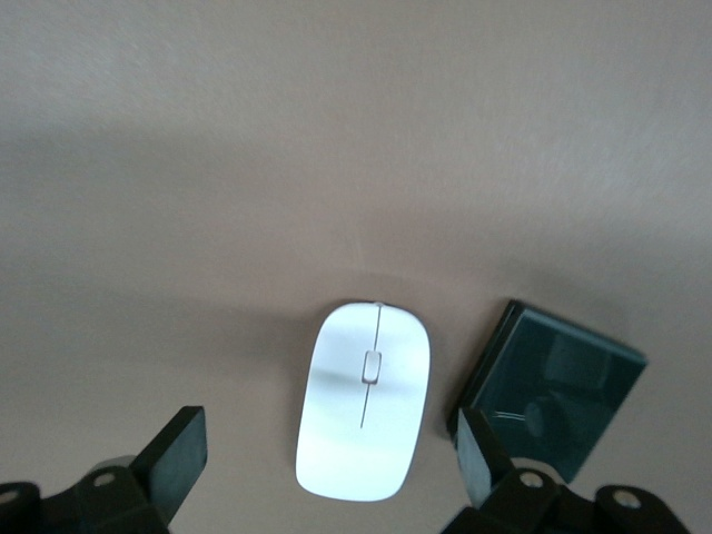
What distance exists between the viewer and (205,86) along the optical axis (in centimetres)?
18.5

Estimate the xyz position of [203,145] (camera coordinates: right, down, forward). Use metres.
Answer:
(-0.069, -0.056, 0.191)

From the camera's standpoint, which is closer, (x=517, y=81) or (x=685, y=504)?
(x=517, y=81)

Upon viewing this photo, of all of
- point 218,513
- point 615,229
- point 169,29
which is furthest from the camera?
point 218,513

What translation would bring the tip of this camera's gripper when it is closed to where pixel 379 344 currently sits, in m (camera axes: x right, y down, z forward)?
(0.019, -0.030, 0.029)

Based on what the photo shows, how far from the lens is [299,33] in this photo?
0.180 m

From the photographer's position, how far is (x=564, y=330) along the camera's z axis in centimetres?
19.9

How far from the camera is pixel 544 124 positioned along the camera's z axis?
19.0cm

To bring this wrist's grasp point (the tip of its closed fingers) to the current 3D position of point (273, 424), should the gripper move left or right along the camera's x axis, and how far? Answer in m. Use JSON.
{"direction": "left", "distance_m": 0.035}

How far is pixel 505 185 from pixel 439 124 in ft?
0.134

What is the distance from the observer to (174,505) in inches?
4.97

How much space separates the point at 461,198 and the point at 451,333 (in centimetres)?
6.6

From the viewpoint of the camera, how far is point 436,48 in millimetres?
182

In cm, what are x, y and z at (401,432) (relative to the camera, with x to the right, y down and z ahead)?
(1.9, 7.4, 19.9)

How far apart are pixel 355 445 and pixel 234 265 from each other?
10.2cm

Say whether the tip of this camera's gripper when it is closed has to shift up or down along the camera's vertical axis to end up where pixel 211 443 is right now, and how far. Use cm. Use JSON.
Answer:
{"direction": "down", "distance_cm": 2.9}

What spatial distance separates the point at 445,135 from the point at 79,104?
6.32 inches

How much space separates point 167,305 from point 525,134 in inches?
7.29

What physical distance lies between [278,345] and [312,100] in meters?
0.116

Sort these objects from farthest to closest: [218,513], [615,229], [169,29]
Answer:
[218,513]
[615,229]
[169,29]

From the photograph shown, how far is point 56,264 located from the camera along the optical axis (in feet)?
0.666

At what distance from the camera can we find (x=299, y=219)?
0.199 meters

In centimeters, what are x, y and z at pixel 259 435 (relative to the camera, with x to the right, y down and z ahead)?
(-5.3, 8.7, 22.8)

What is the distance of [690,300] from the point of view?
8.29 inches

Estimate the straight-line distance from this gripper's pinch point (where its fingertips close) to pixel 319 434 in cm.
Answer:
4.0

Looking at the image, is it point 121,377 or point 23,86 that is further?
point 121,377
